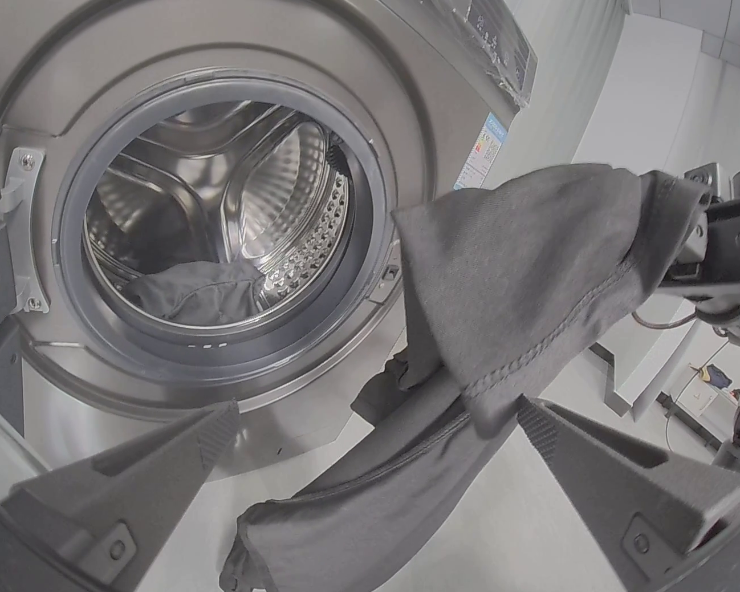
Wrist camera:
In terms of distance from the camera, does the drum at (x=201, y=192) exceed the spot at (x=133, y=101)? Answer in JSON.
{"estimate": true}
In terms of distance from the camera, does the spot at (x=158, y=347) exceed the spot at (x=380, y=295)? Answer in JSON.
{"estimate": false}
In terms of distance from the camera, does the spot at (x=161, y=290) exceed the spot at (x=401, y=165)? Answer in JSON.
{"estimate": true}
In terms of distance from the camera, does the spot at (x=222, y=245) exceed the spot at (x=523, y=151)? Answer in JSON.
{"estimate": false}
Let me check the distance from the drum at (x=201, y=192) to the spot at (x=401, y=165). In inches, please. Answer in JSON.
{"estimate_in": 13.7}
